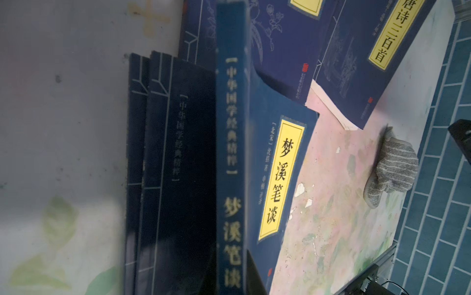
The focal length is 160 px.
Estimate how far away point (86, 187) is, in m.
0.105
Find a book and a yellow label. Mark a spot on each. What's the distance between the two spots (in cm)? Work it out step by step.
Book: pixel (373, 29), depth ~ 21.8 cm
Yellow label: pixel (290, 133), depth ~ 12.7 cm
Gap across the image ~ 20.1 cm
Depth gap = 21.8 - 12.7 = 9.1 cm
Distance = sqrt(gap across the image**2 + depth gap**2) = sqrt(20.1**2 + 9.1**2) = 22.1 cm
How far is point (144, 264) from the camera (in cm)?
10.5
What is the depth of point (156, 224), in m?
0.101
